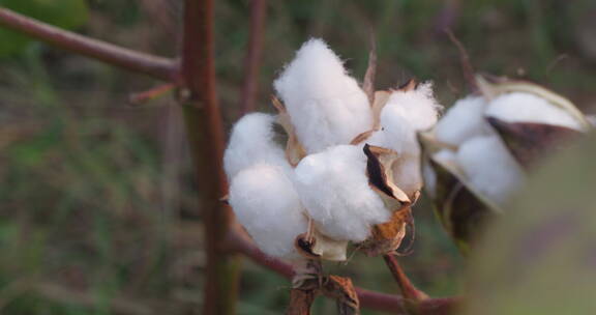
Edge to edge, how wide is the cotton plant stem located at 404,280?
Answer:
About 0.004 metres.
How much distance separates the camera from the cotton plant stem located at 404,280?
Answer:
About 0.421 metres.
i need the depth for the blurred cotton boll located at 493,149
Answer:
About 0.365 metres.
